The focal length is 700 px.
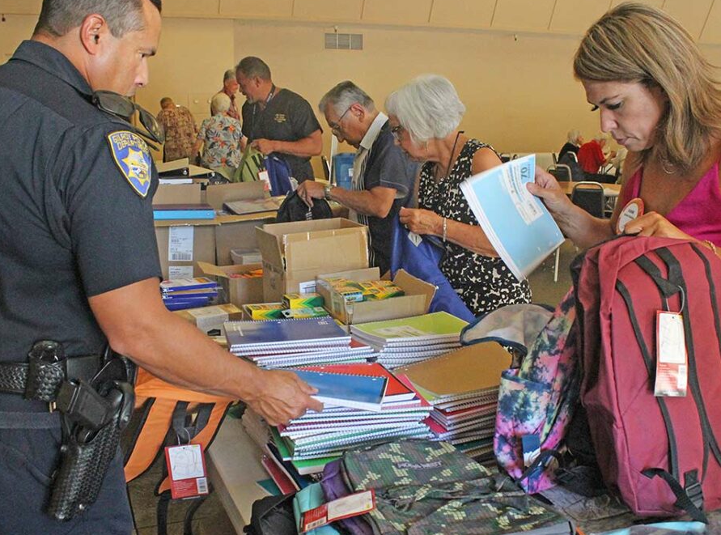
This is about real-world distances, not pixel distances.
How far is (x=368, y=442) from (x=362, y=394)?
9cm

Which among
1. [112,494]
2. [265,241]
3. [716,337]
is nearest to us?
[716,337]

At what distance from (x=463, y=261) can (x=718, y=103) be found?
43.6 inches

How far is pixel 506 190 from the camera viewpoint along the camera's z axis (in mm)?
1663

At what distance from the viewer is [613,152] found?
12532 millimetres

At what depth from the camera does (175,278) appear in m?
2.96

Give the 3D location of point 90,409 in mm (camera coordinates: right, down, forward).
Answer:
(-456, 241, 1185)

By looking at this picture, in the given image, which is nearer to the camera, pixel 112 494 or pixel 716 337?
pixel 716 337

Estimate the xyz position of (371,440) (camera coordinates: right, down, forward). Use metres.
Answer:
(0.02, 0.33, 1.34)

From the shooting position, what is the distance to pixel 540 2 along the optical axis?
39.6ft

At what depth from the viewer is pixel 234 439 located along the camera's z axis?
1.64 m

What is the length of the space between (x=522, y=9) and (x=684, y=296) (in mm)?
12169

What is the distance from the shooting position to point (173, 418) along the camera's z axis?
162cm

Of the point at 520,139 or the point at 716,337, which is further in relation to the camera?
the point at 520,139

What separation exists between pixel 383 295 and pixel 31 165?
3.49 ft

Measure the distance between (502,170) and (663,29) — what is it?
48 cm

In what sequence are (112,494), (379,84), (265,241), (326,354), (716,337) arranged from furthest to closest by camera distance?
(379,84), (265,241), (326,354), (112,494), (716,337)

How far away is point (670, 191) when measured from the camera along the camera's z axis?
55.2 inches

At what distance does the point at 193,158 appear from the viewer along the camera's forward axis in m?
7.52

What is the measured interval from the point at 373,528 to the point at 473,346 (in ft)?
2.47

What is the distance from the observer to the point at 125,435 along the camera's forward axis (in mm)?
1653

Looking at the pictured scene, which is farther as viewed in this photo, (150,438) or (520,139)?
(520,139)

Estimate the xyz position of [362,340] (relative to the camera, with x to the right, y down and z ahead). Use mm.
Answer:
(4, 174, 1670)
